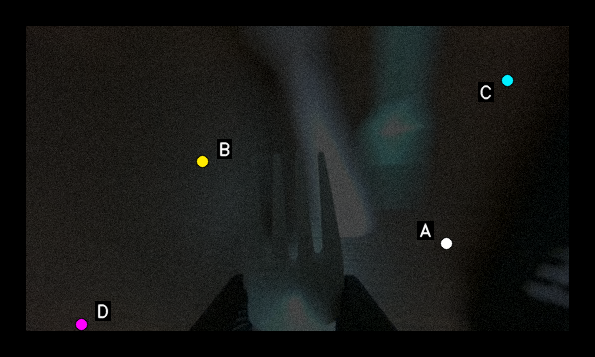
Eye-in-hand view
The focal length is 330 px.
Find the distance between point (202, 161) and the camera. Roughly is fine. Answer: Around 18 centimetres.
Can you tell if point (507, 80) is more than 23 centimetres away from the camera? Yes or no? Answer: No.
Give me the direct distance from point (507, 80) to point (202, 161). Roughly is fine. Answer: Around 17 centimetres.
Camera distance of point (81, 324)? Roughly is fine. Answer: Around 22 centimetres.
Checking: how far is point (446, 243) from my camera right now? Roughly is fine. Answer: Around 21 centimetres.
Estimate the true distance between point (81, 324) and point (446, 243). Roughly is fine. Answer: Around 25 centimetres.
